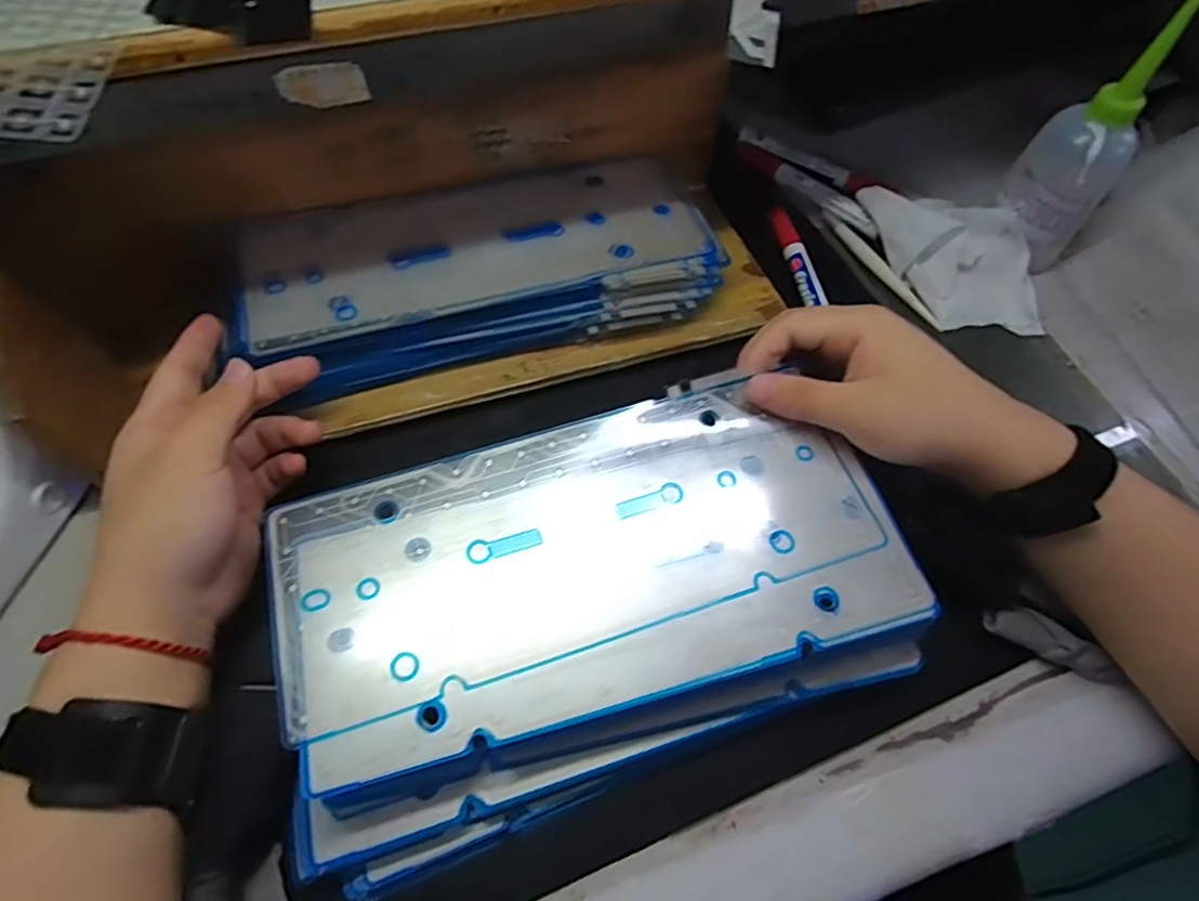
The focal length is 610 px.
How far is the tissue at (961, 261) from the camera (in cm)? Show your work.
Edges: (858, 192), (1044, 333)
Actual span: about 16.9 cm
Span in the image = sqrt((1044 - 858)^2 + (333 - 192)^2) = 233 px
Distance = focal length * actual span / span in the image = 610 * 16.9 / 233 = 44.2 cm
